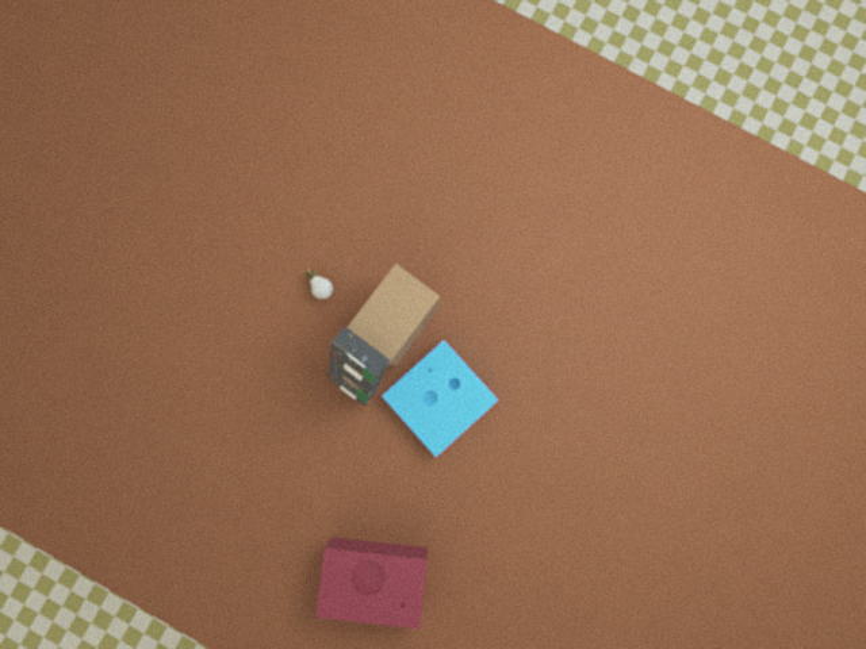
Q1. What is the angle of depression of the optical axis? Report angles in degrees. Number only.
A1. 85

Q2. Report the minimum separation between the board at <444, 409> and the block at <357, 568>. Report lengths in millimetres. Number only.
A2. 107

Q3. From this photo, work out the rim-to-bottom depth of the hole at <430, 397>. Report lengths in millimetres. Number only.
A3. 7

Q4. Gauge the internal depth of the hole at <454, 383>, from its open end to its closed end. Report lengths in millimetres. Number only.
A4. 10

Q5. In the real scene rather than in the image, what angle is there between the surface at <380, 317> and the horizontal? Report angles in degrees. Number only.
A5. 0

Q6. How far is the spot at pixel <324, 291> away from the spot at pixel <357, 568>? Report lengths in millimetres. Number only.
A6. 312

